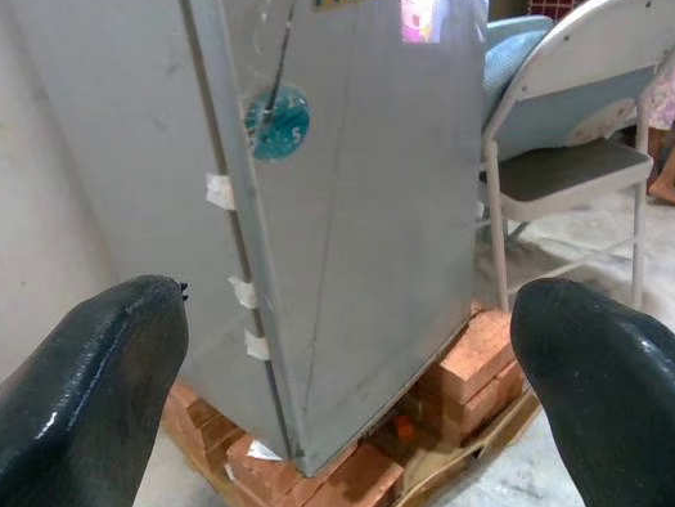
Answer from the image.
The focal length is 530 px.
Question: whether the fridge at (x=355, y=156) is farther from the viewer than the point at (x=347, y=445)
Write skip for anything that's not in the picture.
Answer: No.

